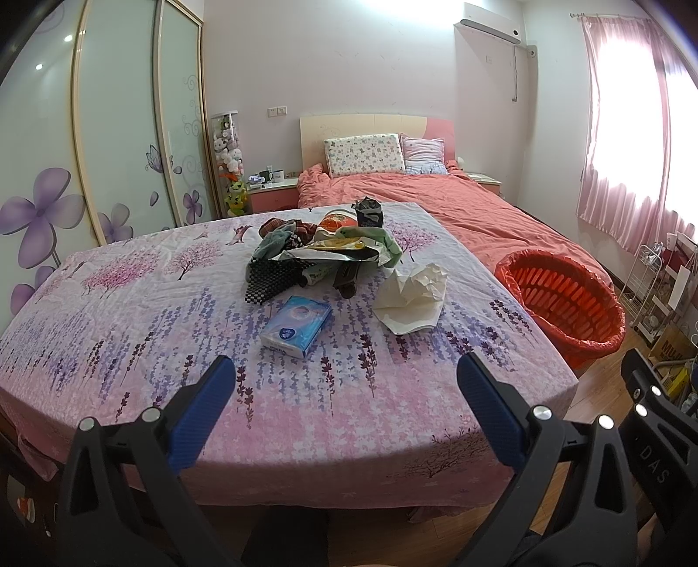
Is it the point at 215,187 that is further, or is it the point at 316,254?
the point at 215,187

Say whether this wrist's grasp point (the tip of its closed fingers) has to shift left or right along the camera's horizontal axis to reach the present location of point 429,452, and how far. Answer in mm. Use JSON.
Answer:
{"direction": "right", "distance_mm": 65}

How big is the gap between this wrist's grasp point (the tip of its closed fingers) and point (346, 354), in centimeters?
13.3

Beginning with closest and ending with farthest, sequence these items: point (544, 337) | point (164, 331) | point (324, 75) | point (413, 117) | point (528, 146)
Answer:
point (544, 337) < point (164, 331) < point (324, 75) < point (413, 117) < point (528, 146)

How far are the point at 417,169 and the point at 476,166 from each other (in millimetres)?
924

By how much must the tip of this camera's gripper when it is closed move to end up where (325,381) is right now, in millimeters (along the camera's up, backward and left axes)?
(-53, -100, 20)

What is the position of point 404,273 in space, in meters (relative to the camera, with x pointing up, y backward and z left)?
(0.017, -0.380, -0.082)

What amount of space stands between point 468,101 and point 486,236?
1.986 metres

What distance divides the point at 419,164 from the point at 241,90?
171.9cm

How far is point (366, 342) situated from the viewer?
0.271 meters

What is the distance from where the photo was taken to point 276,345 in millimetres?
253

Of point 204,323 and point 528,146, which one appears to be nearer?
point 204,323

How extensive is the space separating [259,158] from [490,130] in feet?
7.867

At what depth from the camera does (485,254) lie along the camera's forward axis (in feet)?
3.072

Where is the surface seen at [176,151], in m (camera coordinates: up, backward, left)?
(0.927, -1.407, 1.182)

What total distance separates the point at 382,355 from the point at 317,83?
7.982 ft

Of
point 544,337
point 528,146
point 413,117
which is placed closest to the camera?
point 544,337

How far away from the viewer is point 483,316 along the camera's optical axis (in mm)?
293

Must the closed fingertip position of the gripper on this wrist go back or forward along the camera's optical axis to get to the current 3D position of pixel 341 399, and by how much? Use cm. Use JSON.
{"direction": "forward", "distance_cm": 8.5}

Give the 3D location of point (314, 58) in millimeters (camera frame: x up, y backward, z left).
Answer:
(1966, -1696, 289)

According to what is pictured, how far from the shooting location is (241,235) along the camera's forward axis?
0.517 metres

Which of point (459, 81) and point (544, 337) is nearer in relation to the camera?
point (544, 337)

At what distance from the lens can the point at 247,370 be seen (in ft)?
0.789

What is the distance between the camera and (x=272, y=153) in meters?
2.129

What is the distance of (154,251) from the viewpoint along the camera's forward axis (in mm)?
483

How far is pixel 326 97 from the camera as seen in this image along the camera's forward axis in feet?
6.317

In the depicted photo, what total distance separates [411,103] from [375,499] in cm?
270.9
